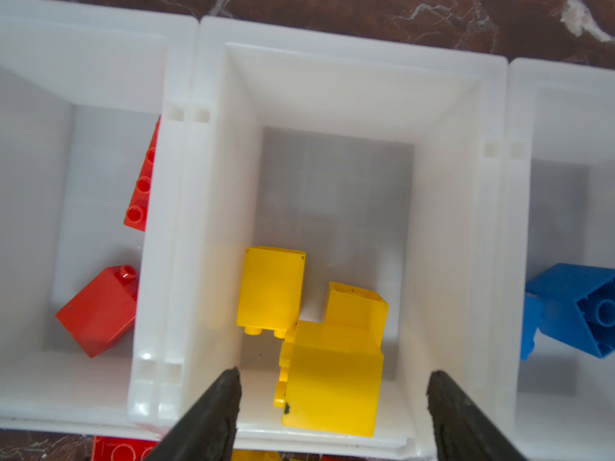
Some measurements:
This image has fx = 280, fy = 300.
> gripper pushed 2 cm where it points... still short of the small yellow lego near [273, 271]?
yes
> Compute the depth of the blue lego near [594, 317] in camera coordinates. Answer in a sentence.
The blue lego near [594, 317] appears at a camera distance of 14.4 cm.
> What is the lateral distance, with direction, from the gripper tips to the blue lego near [594, 317]? Answer in a sentence.
With respect to the gripper tips, the lateral displacement of the blue lego near [594, 317] is 13.8 cm to the right.
> Before approaching the small yellow lego near [273, 271], how far must I move horizontally and vertically to be lined up? Answer in a sentence.
Lining up the fingers on the small yellow lego near [273, 271] means moving them 2.9 cm to the left and 0.1 cm up.
